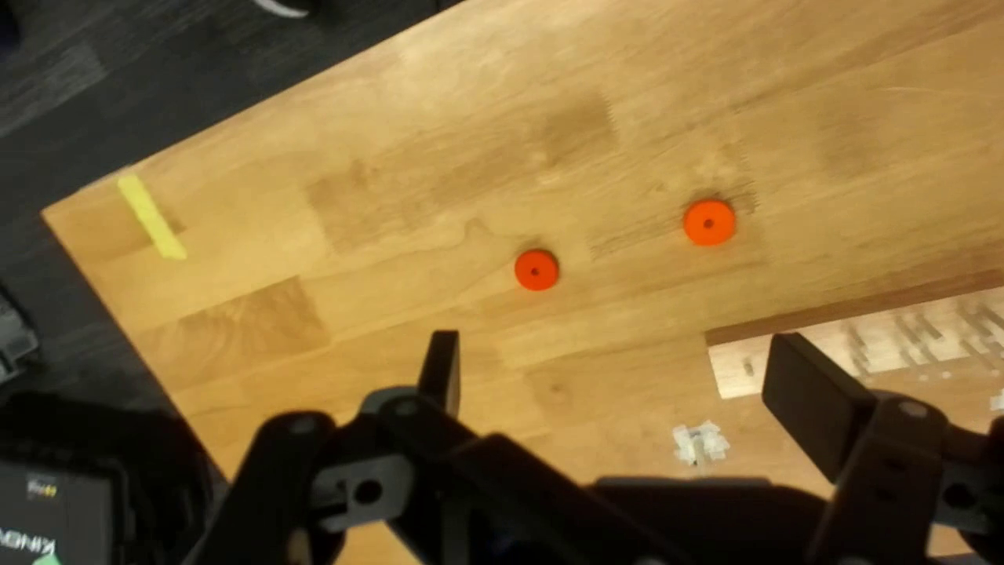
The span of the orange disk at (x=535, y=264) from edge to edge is four centimetres.
